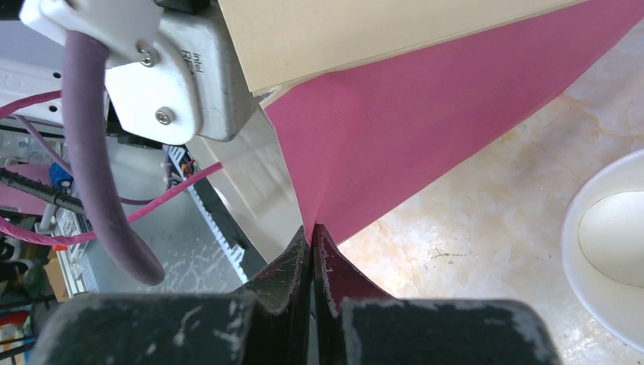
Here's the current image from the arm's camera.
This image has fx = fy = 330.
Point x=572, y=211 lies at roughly 14.5 centimeters from the camera.
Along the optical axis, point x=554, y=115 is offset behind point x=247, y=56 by 17.8 centimeters.
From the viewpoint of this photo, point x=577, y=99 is 26.0 centimeters away.
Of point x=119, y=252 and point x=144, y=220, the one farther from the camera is point x=144, y=220.
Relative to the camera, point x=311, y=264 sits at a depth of 10.2 centimeters.
